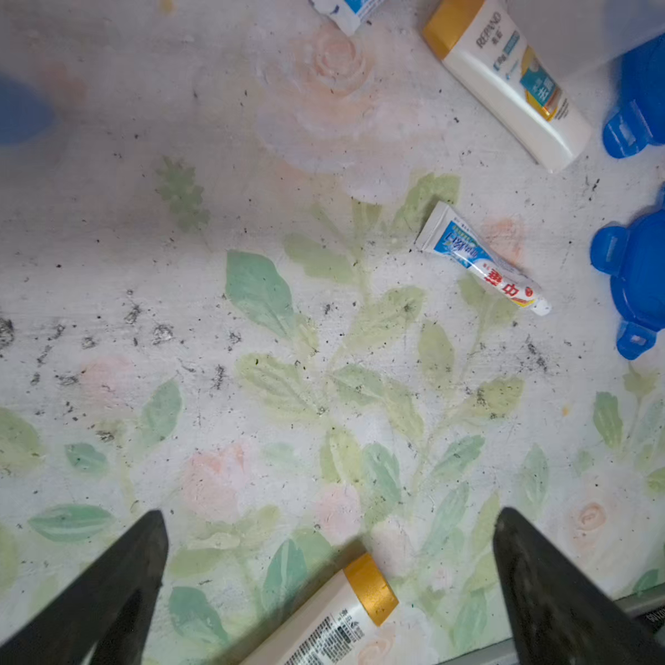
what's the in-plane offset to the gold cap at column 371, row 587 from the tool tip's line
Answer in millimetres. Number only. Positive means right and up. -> (+22, -149)
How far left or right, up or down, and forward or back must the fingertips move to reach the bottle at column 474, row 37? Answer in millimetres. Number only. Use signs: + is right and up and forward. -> (+78, +127, +189)
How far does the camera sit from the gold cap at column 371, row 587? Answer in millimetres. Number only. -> 227
